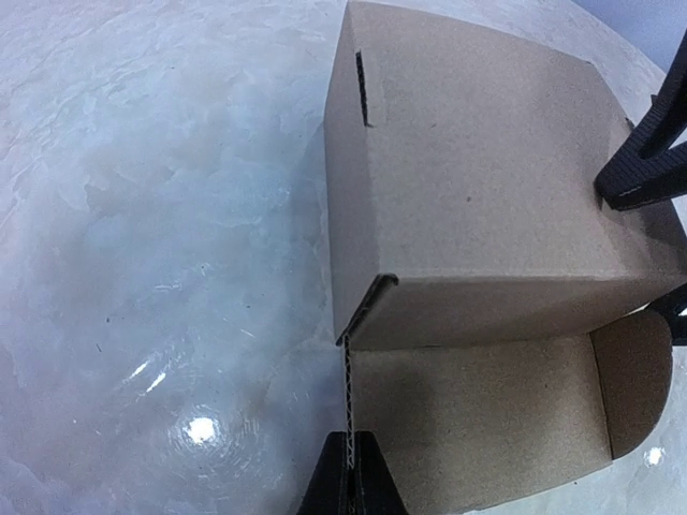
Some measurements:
point 129,392 depth (from camera) (millimetres) ... 102
depth to point 512,348 (millimetres) ... 124
point 64,323 z-depth (millimetres) ... 106
depth to point 132,254 (millimetres) ... 122
deeper of point 552,385 and point 578,33 ... point 578,33
range to point 272,324 (millimetres) ... 120
